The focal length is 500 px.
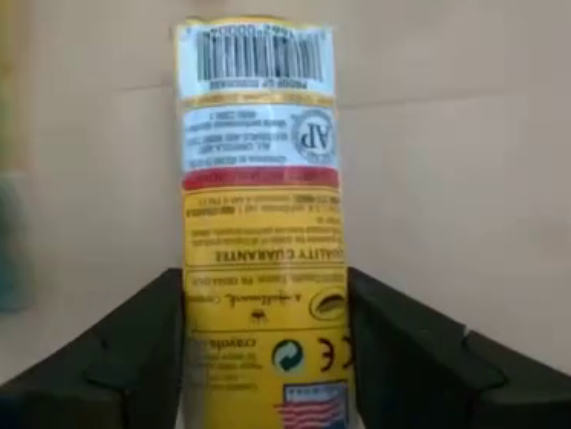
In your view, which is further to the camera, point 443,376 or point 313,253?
point 313,253

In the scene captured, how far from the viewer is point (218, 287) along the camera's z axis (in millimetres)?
90

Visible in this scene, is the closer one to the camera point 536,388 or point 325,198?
point 536,388

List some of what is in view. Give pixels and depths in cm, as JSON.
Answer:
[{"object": "yellow-orange packet", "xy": [254, 186], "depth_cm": 9.2}]

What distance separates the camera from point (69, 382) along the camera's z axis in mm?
56

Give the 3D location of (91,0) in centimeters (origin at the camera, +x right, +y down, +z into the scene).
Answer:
(-4.7, -5.2, 11.3)

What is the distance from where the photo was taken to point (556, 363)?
0.12 m

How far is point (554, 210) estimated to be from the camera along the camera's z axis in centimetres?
13.0

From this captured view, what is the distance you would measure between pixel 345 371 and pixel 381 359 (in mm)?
12

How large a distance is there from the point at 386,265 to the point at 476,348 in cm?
4.6

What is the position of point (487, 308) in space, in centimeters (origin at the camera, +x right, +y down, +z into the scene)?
(4.6, 2.1, 12.3)

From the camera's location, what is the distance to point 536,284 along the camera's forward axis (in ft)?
0.42

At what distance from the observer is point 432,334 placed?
0.08 m

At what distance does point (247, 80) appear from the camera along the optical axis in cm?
9.4

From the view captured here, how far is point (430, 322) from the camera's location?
82mm

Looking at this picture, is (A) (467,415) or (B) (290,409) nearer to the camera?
(A) (467,415)

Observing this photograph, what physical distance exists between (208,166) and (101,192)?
0.03 m

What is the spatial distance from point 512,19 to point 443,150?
0.130ft
